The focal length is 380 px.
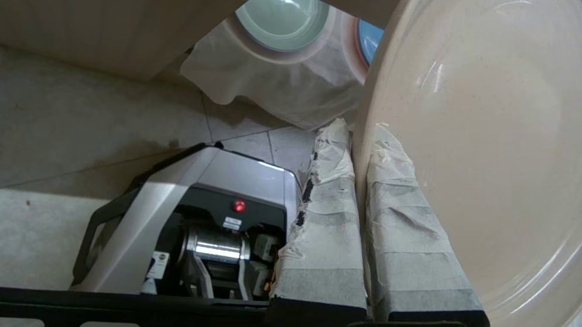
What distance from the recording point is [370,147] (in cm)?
11.6

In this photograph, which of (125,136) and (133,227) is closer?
(133,227)

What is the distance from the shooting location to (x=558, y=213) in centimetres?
18.2

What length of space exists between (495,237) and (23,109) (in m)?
1.068

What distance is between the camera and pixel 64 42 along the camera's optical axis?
2.433ft

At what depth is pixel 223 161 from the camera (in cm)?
92.1

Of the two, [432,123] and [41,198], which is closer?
[432,123]

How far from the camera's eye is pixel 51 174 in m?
0.976

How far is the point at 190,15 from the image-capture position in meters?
0.442

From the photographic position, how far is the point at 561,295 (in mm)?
177

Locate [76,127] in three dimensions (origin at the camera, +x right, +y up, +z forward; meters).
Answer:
(-0.529, 0.089, 0.991)

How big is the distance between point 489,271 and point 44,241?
1.069 meters

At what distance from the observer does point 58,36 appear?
706mm

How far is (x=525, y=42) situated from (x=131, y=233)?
0.830 metres

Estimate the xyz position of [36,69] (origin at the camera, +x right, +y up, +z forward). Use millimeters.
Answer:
(-599, 222, 949)

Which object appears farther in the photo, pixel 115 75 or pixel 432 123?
pixel 115 75

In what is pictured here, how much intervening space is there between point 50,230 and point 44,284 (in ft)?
0.438
